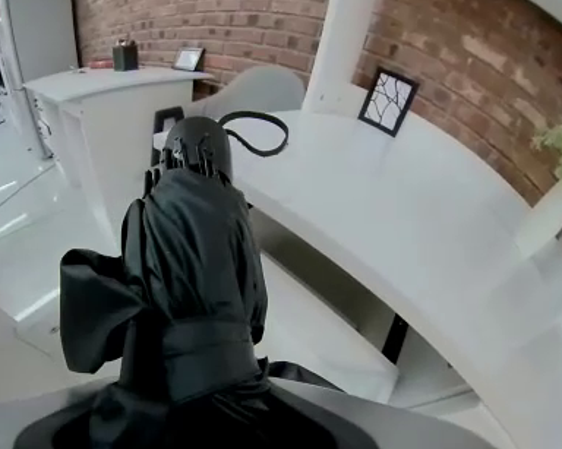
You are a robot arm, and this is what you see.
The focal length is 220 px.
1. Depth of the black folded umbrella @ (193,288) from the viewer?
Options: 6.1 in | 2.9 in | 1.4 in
2.9 in
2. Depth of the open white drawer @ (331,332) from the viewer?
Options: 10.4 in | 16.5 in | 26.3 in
10.4 in
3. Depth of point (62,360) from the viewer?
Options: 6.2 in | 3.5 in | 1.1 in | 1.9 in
6.2 in
